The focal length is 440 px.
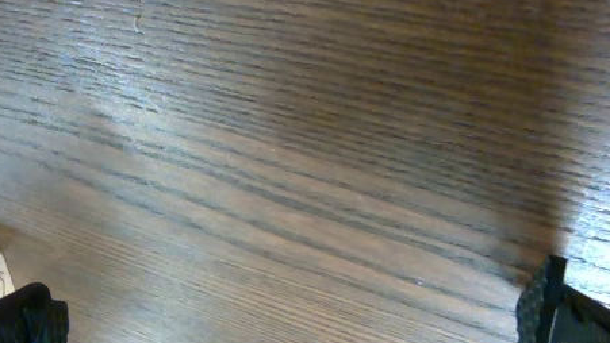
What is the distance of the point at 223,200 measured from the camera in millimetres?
121

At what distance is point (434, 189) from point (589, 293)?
0.042 meters

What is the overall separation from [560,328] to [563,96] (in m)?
0.045

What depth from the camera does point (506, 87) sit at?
0.085 metres

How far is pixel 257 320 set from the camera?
0.145 meters

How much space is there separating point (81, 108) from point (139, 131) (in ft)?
0.063

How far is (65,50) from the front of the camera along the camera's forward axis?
10.9 cm

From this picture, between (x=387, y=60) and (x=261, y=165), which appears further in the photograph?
(x=261, y=165)

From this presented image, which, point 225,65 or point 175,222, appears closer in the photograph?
point 225,65

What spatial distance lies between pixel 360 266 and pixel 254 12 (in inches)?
2.76

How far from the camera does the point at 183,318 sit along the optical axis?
0.158 m

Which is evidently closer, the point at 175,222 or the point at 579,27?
the point at 579,27

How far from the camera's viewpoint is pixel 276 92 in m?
0.099

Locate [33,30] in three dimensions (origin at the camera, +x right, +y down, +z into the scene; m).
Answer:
(-0.072, -0.038, 0.109)

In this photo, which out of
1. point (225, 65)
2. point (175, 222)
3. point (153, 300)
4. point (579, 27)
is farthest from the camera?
point (153, 300)

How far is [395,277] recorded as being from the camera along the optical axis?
0.118 meters

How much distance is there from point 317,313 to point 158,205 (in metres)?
0.058

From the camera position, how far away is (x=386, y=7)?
0.272 feet

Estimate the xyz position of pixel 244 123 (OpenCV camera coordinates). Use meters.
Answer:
(-0.015, -0.012, 0.106)

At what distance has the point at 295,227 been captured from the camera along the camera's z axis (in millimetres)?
119

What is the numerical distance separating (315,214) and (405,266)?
2.6 centimetres

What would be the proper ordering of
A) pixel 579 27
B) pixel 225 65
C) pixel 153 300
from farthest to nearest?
pixel 153 300
pixel 225 65
pixel 579 27

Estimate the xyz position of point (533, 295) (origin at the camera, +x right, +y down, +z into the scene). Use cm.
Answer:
(4.9, 2.6, 9.9)
